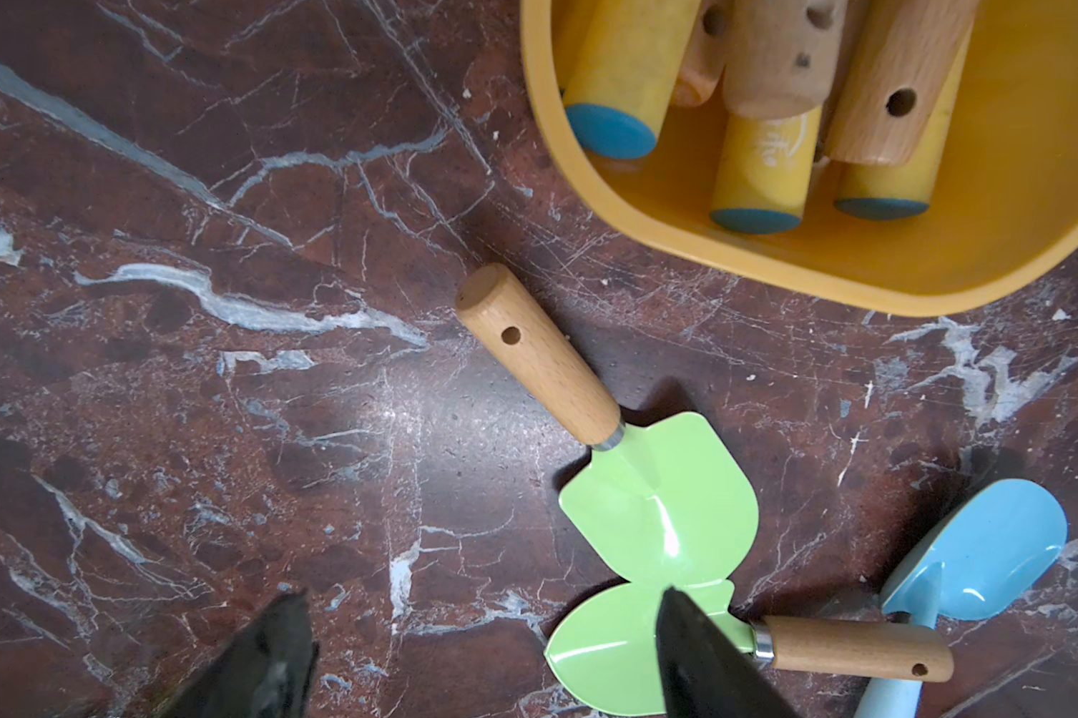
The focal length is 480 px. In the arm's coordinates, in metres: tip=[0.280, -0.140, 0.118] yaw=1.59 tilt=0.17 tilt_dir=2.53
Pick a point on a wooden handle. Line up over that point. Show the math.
Wooden handle: at (499, 310)
Going straight down, the gripper lands at: (454, 383)
Error right in the picture ≈ 0.013 m
Error up in the picture ≈ 0.039 m
Picture right, in the arm's axes = (cos(yaw), sin(yaw)) = (cos(1.59), sin(1.59)) = (-0.019, 1.000)
Picture up, in the arm's axes = (-sin(yaw), cos(yaw)) = (-1.000, -0.019)
Move = error right × picture right + error up × picture up = 0.013 × (-0.019, 1.000) + 0.039 × (-1.000, -0.019) = (-0.039, 0.012) m
New position = tip + move = (0.280, -0.140) + (-0.039, 0.012) = (0.241, -0.128) m
Length of the move = √((-0.039)² + 0.012²) = 0.041 m
Lined up before the move (within 0.02 m)? 0.041 ≥ 0.02, so no
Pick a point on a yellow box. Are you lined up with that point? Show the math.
Yellow box: at (1043, 84)
Going straight down, the gripper lands at: (454, 383)
Error right in the picture ≈ 0.173 m
Error up in the picture ≈ 0.099 m
Picture right, in the arm's axes = (cos(yaw), sin(yaw)) = (cos(1.59), sin(1.59)) = (-0.019, 1.000)
Picture up, in the arm's axes = (-sin(yaw), cos(yaw)) = (-1.000, -0.019)
Move = error right × picture right + error up × picture up = 0.173 × (-0.019, 1.000) + 0.099 × (-1.000, -0.019) = (-0.102, 0.171) m
New position = tip + move = (0.280, -0.140) + (-0.102, 0.171) = (0.178, 0.031) m
Length of the move = √((-0.102)² + 0.171²) = 0.199 m
Lined up (within 0.02 m)? 0.199 ≥ 0.02, so no
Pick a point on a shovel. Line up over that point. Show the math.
Shovel: at (995, 546)
Going straight down, the gripper lands at: (454, 383)
Error right in the picture ≈ 0.256 m
Error up in the picture ≈ -0.084 m
Picture right, in the arm's axes = (cos(yaw), sin(yaw)) = (cos(1.59), sin(1.59)) = (-0.019, 1.000)
Picture up, in the arm's axes = (-sin(yaw), cos(yaw)) = (-1.000, -0.019)
Move = error right × picture right + error up × picture up = 0.256 × (-0.019, 1.000) + (-0.084) × (-1.000, -0.019) = (0.079, 0.258) m
New position = tip + move = (0.280, -0.140) + (0.079, 0.258) = (0.359, 0.118) m
Length of the move = √(0.079² + 0.258²) = 0.270 m
Lined up before the move (within 0.02 m)? 0.270 ≥ 0.02, so no
